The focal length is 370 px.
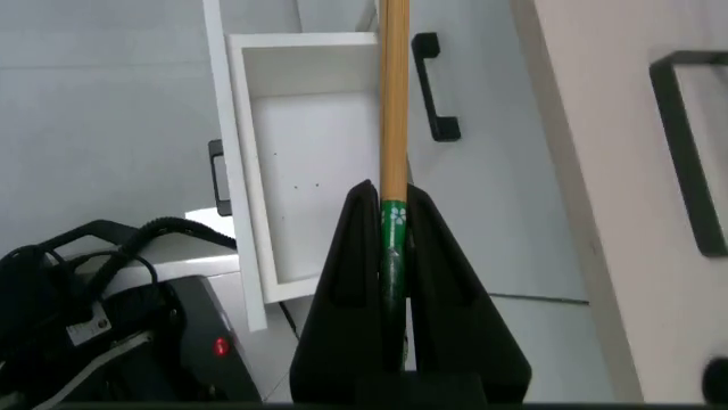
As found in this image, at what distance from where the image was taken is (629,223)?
19.2 centimetres

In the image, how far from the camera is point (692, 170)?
7.93 inches

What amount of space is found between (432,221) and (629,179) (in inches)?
6.35

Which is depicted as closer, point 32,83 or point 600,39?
point 600,39

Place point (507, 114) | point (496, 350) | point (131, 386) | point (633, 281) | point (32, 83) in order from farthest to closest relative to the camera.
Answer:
point (32, 83) > point (131, 386) > point (507, 114) > point (633, 281) > point (496, 350)

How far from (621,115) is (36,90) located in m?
1.130

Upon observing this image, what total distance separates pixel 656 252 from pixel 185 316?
652 millimetres

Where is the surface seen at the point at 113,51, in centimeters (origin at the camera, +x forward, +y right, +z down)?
(89.4, -60.1, -37.4)

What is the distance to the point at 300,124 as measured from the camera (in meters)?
0.579

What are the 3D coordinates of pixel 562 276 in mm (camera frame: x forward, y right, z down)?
(235, 130, 45)

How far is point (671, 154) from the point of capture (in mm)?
208

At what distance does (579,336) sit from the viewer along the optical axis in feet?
0.750

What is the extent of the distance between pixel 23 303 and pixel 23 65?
2.089ft

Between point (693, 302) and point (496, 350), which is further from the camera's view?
point (693, 302)

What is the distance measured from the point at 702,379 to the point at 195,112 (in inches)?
38.22

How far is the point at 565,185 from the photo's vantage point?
0.203 metres

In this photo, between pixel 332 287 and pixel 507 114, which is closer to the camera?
pixel 332 287

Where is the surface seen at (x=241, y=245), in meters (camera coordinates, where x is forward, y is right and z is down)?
(0.382, -0.122, 0.041)

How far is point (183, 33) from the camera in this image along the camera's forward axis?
92.5 centimetres

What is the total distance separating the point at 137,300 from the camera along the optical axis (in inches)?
24.39

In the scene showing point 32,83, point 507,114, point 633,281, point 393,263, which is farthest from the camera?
point 32,83

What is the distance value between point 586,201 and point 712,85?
0.390 feet

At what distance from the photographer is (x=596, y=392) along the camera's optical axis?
0.721 ft
